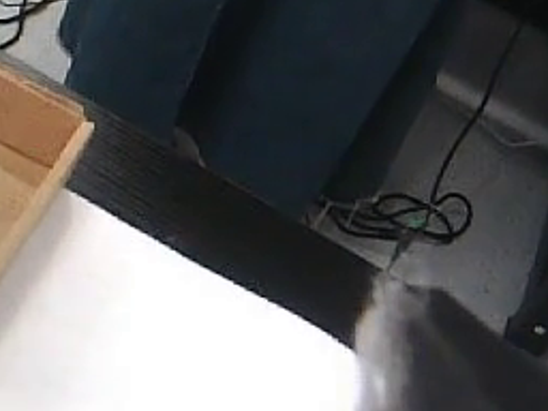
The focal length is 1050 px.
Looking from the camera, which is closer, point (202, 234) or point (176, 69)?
point (202, 234)

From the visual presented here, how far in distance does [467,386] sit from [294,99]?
3.566 ft

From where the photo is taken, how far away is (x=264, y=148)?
1232 mm

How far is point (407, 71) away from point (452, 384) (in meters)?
1.146

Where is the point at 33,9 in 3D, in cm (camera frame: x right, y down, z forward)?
(-38.8, -31.4, 164.3)

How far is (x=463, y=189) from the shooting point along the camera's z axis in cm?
172.8

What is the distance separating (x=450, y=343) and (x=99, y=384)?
1.153 feet

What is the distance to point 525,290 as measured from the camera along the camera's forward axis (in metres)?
1.627

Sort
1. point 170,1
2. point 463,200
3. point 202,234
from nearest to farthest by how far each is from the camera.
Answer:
point 202,234 → point 170,1 → point 463,200

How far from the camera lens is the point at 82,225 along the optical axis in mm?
490

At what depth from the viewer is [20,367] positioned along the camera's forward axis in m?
0.431

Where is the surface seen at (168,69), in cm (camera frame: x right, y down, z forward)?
(-12.0, -15.3, 117.7)

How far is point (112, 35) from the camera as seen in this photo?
117.1 cm

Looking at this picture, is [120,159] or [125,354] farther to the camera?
[120,159]

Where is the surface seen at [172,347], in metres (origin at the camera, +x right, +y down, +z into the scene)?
(-0.045, 0.062, 0.465)

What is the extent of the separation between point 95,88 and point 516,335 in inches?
27.65

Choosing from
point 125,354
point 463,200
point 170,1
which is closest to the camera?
point 125,354

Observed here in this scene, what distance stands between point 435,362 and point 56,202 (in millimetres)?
405

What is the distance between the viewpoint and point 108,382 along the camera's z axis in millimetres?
443

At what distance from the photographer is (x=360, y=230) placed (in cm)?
157.3

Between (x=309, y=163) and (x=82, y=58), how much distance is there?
29.8 cm

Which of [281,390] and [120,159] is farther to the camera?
[120,159]

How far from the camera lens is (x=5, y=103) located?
0.487 m
